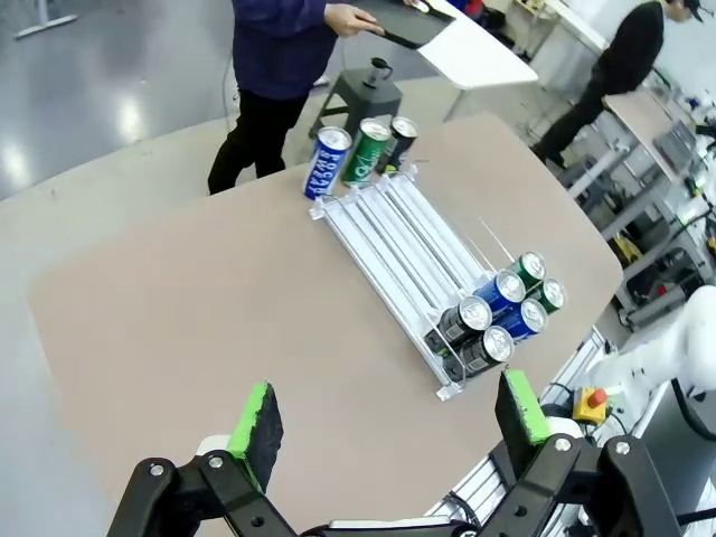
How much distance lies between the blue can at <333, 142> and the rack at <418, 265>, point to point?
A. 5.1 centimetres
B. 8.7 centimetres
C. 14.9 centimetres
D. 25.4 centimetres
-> D. 25.4 centimetres
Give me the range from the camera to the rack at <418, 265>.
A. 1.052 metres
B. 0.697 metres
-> B. 0.697 metres
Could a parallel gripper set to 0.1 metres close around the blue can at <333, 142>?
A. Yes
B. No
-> A. Yes
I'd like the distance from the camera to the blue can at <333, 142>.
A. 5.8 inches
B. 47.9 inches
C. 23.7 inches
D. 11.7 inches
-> C. 23.7 inches
